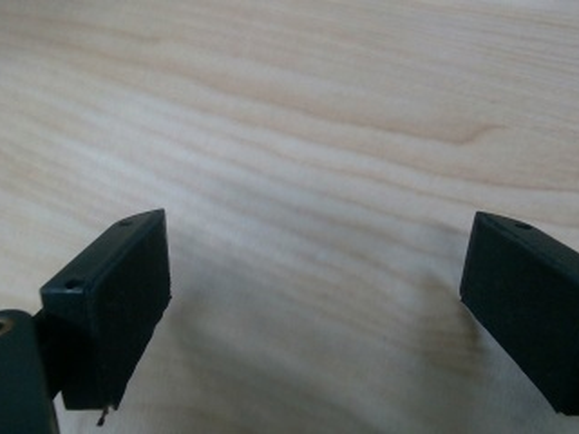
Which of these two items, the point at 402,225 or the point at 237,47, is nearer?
the point at 402,225

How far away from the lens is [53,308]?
6.1 cm

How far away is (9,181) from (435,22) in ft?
0.570

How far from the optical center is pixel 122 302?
71 mm

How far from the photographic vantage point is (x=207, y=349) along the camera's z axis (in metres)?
0.100

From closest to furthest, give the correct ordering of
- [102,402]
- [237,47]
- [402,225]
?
[102,402] < [402,225] < [237,47]

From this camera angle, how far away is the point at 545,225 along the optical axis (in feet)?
0.386

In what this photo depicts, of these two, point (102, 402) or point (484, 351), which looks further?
point (484, 351)

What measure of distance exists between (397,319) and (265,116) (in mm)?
81

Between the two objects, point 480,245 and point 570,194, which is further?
point 570,194

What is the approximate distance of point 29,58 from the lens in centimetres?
15.8

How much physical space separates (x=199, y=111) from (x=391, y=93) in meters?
0.070

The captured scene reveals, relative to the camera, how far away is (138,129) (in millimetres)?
138

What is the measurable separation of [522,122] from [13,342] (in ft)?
0.505

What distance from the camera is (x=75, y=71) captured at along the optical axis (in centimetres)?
15.4

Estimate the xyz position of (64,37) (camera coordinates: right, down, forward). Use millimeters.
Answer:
(-97, -78, 165)

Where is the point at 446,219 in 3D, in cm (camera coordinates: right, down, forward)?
(4.6, 0.1, 11.9)

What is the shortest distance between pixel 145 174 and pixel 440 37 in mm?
128

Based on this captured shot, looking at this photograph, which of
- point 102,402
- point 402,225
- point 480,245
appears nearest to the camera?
point 102,402

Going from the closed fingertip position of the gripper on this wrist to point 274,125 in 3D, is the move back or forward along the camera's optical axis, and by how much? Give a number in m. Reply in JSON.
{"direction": "forward", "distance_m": 0.025}

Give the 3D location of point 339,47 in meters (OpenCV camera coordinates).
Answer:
(0.020, -0.068, 0.158)

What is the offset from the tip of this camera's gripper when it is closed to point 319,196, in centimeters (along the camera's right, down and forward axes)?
(0.4, -1.3, 1.0)

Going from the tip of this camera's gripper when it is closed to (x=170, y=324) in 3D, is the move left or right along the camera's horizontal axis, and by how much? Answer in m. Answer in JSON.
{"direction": "left", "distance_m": 0.037}

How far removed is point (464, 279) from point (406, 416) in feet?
0.126

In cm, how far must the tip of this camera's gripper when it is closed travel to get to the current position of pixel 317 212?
1.2

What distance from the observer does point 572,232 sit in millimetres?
116

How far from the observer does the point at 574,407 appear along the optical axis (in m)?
0.066
